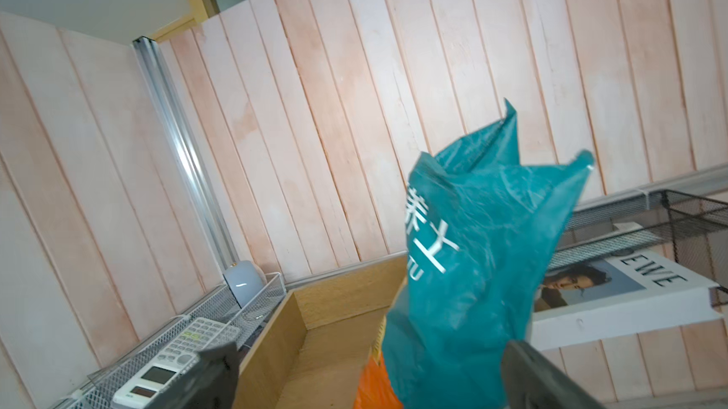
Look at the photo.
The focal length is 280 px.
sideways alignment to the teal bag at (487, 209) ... Right: 6 cm
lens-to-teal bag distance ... 15 cm
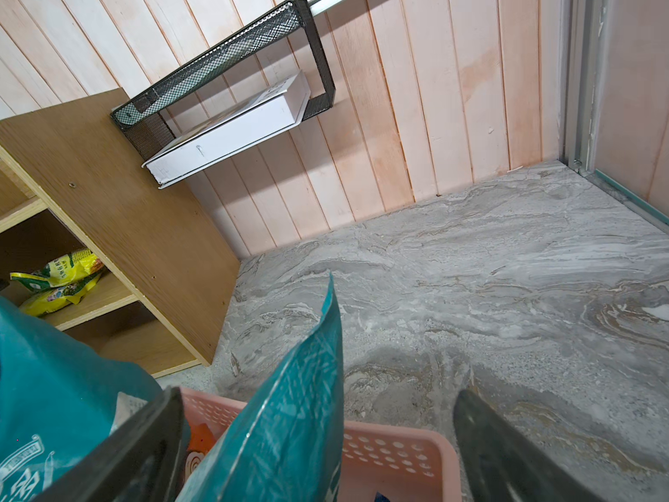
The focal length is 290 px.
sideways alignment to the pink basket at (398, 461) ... Right: 7 cm
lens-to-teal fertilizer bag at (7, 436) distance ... 18 cm
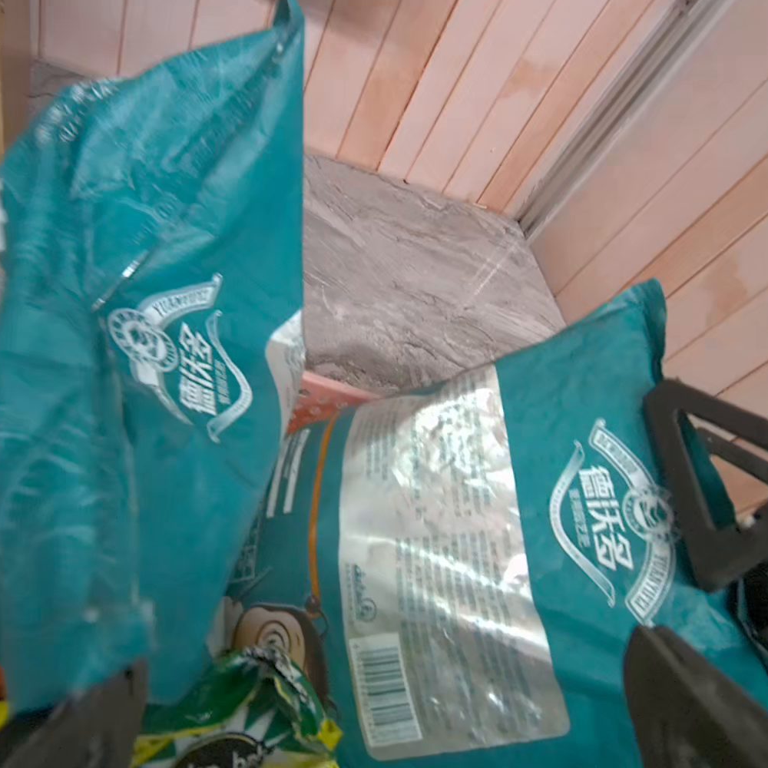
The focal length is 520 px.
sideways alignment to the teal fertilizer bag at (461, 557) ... Right: 3 cm
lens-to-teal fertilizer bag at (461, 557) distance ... 22 cm
